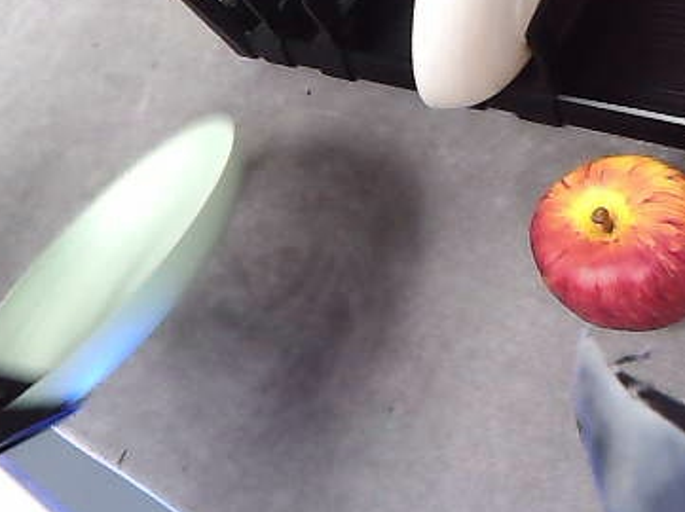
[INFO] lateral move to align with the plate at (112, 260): 0.09 m to the left.
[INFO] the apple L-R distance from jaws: 0.13 m to the right.
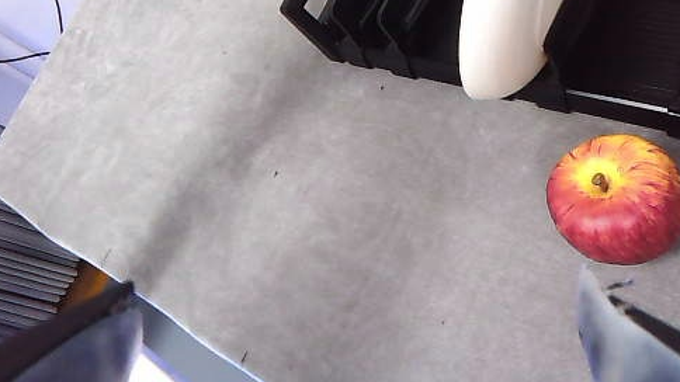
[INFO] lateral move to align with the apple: 0.13 m to the right.
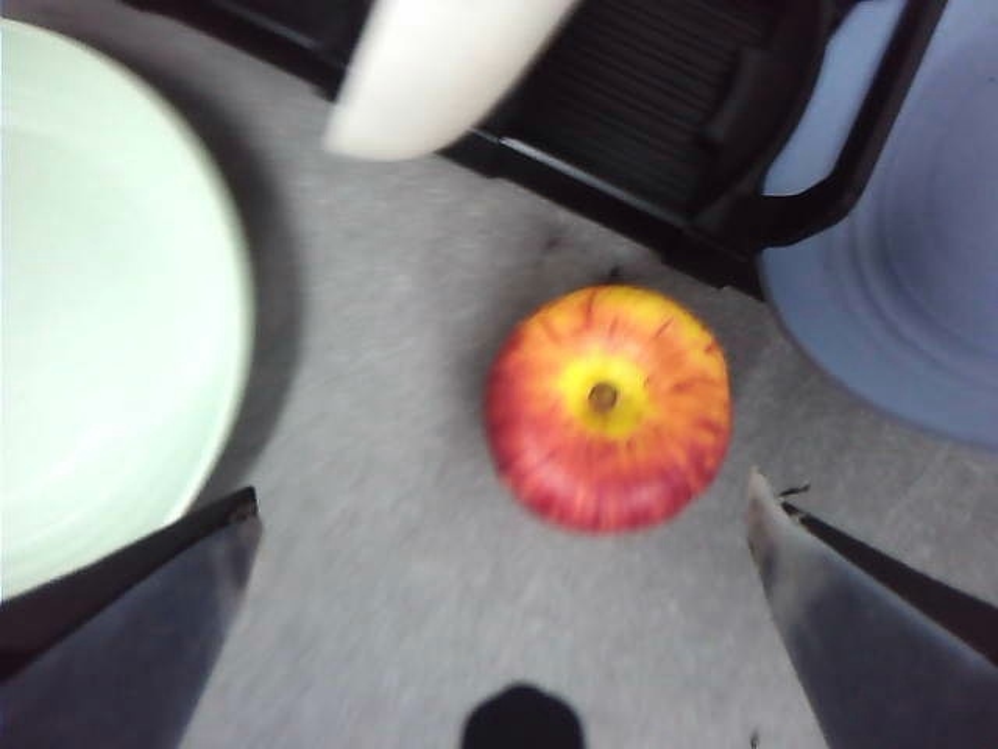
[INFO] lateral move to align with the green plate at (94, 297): 0.14 m to the left.
